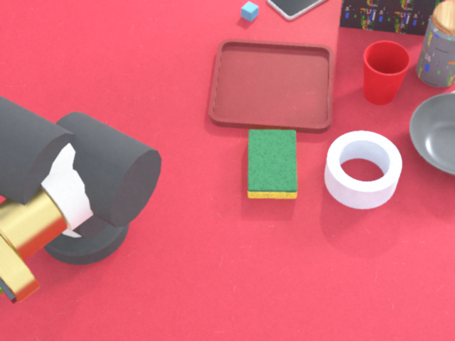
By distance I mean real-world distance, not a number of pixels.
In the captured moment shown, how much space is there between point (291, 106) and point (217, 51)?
16.5cm

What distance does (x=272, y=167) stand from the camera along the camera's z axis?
1139 millimetres

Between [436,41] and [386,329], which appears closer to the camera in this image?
[386,329]

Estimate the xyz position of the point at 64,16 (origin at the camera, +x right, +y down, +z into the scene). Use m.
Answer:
(-0.292, -0.276, 1.359)

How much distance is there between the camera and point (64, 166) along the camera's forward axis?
33.57 inches

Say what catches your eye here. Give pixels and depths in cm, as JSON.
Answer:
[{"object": "cup", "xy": [385, 63], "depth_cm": 122.9}, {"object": "cube", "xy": [249, 11], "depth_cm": 132.9}]

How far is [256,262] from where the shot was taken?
1.077 meters

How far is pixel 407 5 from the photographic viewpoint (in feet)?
4.162

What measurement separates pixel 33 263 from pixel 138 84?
0.358 m

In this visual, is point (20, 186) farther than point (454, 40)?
No

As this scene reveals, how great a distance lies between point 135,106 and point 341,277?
44.0 centimetres

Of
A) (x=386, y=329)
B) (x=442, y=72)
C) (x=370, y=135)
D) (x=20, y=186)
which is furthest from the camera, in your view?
(x=442, y=72)

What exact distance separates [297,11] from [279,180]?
1.232 feet

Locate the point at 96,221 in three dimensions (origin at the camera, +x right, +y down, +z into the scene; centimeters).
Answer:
(-17.5, 6.8, 101.3)

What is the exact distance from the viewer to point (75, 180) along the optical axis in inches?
33.51

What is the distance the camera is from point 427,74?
123.5cm

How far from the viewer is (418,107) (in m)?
1.179

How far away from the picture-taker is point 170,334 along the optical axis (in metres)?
1.018
